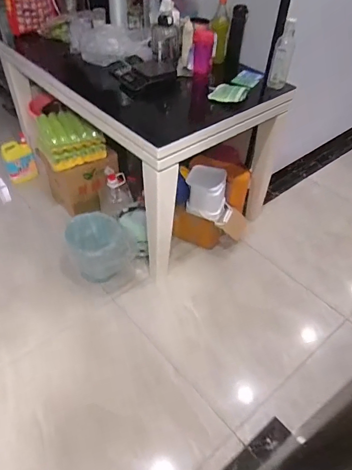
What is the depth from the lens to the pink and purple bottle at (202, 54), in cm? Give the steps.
Edges: (204, 25), (203, 77)
True size parallel to the image plane ≈ 21.6 cm
Size in pixels = √((204 - 203)² + (77 - 25)²) = 52 px
Focal length ≈ 350 px
Distance = focal length × true size / size in pixels = 350 × 21.6 / 52 = 145.4 cm
